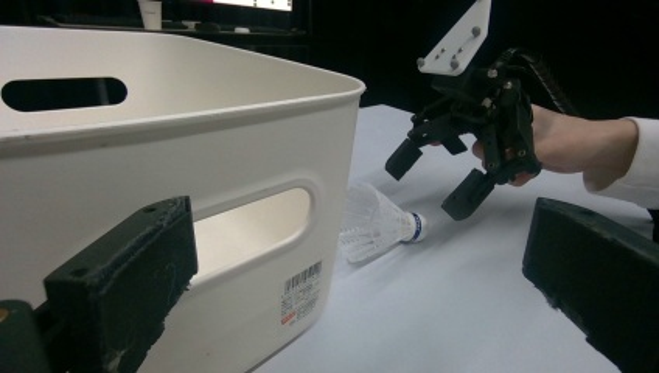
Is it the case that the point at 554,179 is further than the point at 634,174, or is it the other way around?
the point at 554,179

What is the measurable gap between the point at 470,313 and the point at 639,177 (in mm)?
209

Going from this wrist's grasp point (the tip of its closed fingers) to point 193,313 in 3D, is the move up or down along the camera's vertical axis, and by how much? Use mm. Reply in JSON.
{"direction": "down", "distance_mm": 45}

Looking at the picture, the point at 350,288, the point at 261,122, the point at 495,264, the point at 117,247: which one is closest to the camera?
the point at 117,247

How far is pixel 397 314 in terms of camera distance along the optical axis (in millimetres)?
231

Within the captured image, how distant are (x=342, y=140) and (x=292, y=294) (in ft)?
0.288

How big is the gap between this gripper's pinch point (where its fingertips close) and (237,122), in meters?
0.051

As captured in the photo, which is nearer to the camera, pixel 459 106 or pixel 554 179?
pixel 459 106

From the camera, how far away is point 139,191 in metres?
0.102

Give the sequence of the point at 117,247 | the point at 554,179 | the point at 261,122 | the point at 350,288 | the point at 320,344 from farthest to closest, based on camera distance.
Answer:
the point at 554,179 → the point at 350,288 → the point at 320,344 → the point at 261,122 → the point at 117,247

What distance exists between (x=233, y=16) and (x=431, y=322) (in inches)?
47.31

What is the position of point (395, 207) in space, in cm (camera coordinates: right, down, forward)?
(6.0, 1.9, 30.1)

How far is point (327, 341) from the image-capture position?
206mm

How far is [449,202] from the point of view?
260 mm

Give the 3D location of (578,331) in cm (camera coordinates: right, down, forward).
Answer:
(17.3, 10.1, 23.0)

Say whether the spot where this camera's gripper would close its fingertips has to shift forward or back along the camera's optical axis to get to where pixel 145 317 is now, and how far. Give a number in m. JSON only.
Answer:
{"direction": "back", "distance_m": 0.047}

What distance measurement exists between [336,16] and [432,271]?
1003 mm

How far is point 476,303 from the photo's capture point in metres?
0.247

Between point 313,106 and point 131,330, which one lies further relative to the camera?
point 313,106

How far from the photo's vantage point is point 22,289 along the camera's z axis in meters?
0.091

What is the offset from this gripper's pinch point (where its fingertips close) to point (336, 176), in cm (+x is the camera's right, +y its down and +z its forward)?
(-0.6, -1.1, 5.9)

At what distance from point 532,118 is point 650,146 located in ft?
0.378

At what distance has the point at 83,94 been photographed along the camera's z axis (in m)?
1.208

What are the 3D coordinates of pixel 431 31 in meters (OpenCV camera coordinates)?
(0.267, -0.398, 0.865)

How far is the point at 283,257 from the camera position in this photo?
0.165 m

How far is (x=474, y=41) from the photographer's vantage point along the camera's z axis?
0.251 metres

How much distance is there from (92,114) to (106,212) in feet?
0.845
